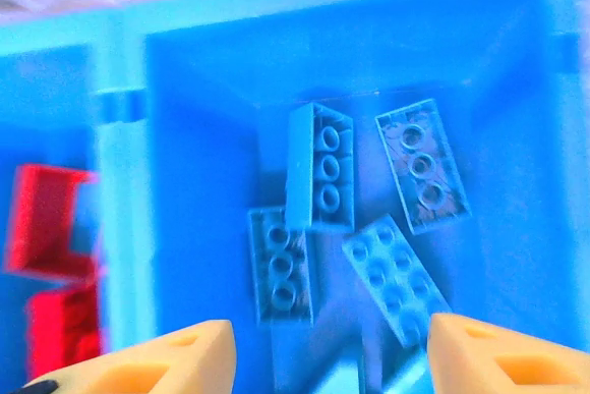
Teleop here, how wide is the light blue lego near (423, 168) so I can set the jaws?
(A) 0.066 meters (B) 0.032 meters
Answer:
B
The light blue lego near (423, 168) — how long is it?
(A) 0.218 meters (B) 0.408 meters (C) 0.062 meters (D) 0.116 meters
Answer:
C
Find the distance between the blue bin near (170, 97) and the camera.
(A) 0.320 meters (B) 0.152 meters
Answer:
B
How far is the light blue lego near (423, 168) from me, looking through this camera?
(A) 0.207 meters (B) 0.349 meters
Answer:
A
